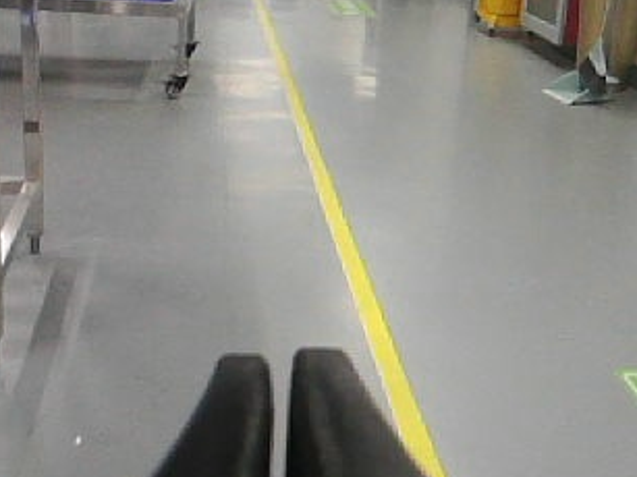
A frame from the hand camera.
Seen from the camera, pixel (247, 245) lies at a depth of 9 feet.
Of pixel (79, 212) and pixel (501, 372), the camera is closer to pixel (501, 372).
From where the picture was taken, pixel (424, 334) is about 8 feet away.
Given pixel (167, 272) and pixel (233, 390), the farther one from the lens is pixel (167, 272).
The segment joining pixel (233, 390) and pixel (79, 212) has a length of 9 feet.
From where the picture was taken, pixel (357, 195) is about 10 feet away.
